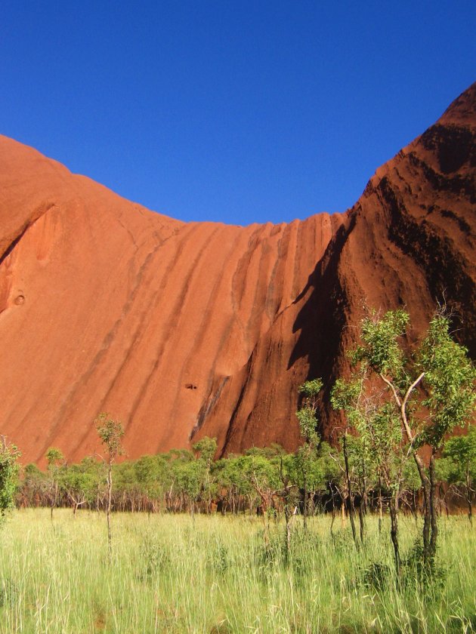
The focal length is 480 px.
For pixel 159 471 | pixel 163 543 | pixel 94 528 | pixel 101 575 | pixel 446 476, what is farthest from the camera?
pixel 159 471

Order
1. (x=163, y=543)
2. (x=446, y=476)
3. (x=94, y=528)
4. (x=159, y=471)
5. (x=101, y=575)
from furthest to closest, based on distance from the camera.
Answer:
1. (x=159, y=471)
2. (x=446, y=476)
3. (x=94, y=528)
4. (x=163, y=543)
5. (x=101, y=575)

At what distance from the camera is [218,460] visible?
4947 centimetres

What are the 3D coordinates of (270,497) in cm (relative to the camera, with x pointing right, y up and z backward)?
(133, -749, -1981)

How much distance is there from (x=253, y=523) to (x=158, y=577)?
51.1 ft

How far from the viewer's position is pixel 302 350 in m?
53.7

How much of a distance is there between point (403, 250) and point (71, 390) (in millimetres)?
44585

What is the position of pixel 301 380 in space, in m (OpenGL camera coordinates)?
(6.75, -6.67, -50.56)

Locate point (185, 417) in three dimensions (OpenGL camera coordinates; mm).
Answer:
(-6648, -12674, -60562)

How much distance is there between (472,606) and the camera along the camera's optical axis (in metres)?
7.05

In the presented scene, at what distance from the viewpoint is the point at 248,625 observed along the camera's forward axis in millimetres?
6465

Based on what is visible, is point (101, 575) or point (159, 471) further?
point (159, 471)

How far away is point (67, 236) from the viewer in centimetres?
7825

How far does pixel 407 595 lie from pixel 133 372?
60.0m

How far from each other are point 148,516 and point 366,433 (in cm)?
2459

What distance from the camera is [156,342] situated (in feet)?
225

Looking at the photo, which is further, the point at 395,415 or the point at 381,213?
the point at 381,213

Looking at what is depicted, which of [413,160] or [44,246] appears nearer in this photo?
[413,160]

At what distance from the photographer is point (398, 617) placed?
22.9 ft

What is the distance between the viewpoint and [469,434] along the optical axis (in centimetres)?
2559

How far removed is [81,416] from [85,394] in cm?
327

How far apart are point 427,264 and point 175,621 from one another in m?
42.3

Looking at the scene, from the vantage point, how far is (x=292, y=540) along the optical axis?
46.2 feet
